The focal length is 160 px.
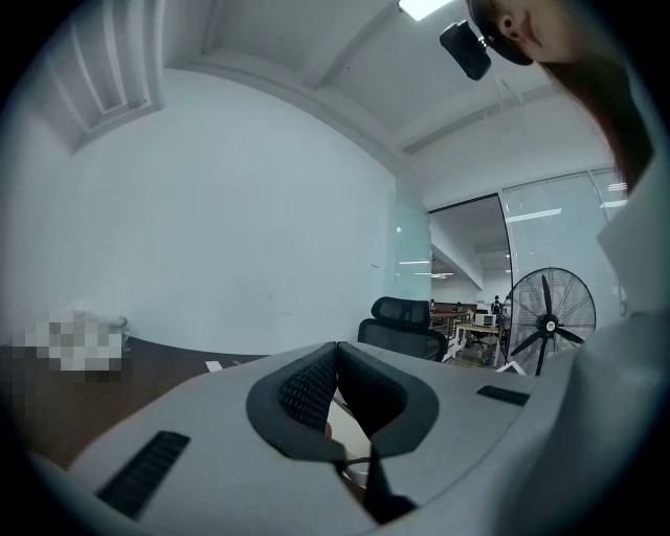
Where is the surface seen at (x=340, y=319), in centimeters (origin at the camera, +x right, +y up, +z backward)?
(2.7, -38.0, -111.0)

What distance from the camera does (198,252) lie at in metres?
0.648

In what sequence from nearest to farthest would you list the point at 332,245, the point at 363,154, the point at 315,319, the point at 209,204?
the point at 209,204, the point at 315,319, the point at 332,245, the point at 363,154

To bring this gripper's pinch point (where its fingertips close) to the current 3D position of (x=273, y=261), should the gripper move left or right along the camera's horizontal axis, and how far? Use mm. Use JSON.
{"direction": "left", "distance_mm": 371}

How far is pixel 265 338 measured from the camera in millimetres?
803

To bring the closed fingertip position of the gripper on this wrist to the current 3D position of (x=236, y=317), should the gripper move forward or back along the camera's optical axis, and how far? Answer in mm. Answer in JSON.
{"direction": "forward", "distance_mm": 619}

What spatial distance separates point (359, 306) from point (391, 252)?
0.647 meters

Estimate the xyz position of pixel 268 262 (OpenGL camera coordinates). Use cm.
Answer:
(-38.8, 2.9, -85.6)

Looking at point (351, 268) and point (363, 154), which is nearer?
point (351, 268)

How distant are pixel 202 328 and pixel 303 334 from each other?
56.8cm

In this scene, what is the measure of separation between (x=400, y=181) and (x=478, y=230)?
12.435ft

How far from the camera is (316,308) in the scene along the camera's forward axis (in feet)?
3.309

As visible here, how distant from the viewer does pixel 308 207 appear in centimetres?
103.2

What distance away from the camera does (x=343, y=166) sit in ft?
4.161

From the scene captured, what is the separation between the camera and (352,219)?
1.259m

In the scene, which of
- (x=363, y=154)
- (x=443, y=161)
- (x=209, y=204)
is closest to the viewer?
(x=209, y=204)

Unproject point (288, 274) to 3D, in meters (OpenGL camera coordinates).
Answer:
(-0.289, -0.044, -0.919)

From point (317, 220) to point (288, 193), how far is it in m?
0.267

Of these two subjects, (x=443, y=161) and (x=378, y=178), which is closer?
(x=378, y=178)

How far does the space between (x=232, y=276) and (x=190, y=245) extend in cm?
27.8

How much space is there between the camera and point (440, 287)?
18.585ft

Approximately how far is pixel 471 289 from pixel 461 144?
5176 mm

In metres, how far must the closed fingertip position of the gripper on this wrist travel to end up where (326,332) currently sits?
1.006

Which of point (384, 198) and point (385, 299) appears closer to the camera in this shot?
point (385, 299)

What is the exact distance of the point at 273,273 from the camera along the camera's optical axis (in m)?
0.869

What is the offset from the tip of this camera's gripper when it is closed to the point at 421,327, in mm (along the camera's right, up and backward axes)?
(468, -285, -693)

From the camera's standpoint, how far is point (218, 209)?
71.2 cm
